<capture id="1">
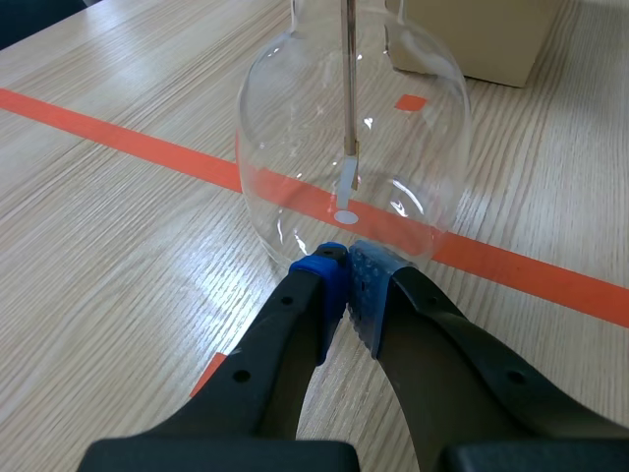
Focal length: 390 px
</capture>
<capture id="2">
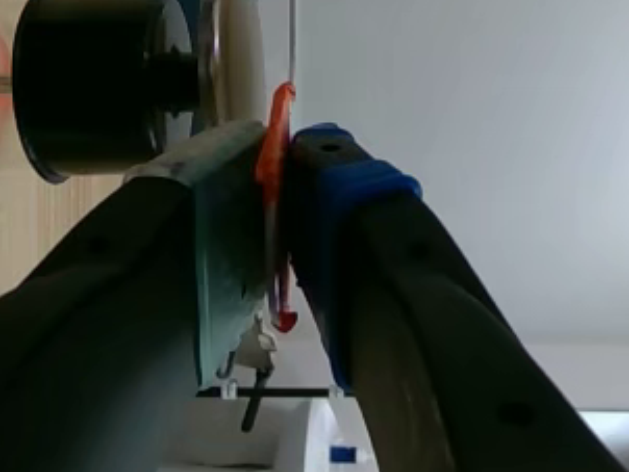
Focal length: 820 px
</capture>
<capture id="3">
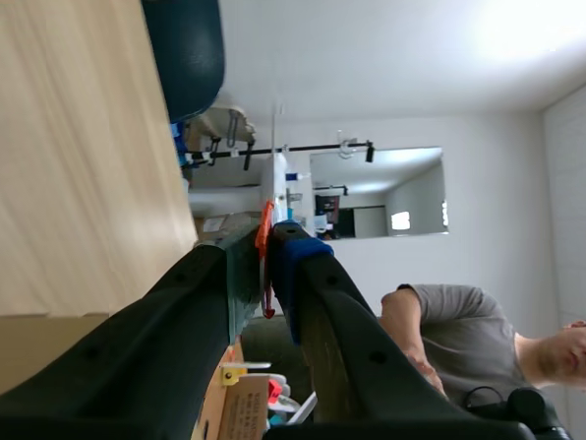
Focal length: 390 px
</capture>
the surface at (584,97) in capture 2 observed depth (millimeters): 1533
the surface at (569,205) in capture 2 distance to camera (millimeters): 1896
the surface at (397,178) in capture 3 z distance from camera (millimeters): 2908
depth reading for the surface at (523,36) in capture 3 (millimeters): 1645
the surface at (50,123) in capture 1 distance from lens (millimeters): 275
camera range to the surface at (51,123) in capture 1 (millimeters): 275
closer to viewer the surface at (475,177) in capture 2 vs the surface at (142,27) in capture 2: surface at (142,27) in capture 2
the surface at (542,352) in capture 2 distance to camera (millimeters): 2696
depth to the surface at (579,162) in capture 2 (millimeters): 1737
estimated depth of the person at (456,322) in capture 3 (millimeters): 984
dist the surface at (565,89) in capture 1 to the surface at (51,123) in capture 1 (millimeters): 363
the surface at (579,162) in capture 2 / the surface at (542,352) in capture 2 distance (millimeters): 1113
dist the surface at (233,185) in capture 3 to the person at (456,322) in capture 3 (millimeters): 1853
